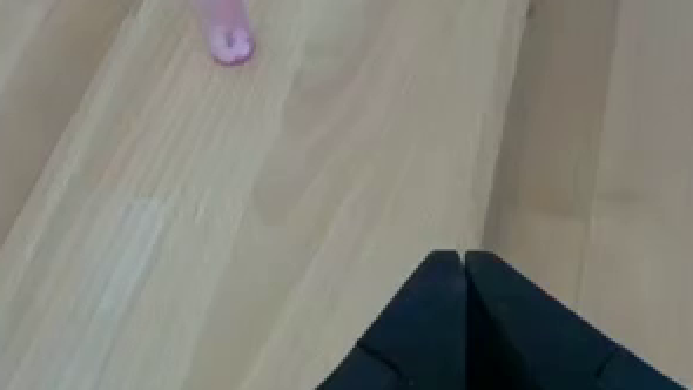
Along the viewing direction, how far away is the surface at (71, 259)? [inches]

13.2 inches

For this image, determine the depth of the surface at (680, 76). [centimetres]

40.5 centimetres

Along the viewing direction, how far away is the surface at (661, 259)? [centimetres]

35.8 centimetres

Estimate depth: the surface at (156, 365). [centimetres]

31.1 centimetres

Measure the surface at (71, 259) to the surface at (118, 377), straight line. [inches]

2.3 inches

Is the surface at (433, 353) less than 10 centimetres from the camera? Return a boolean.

True

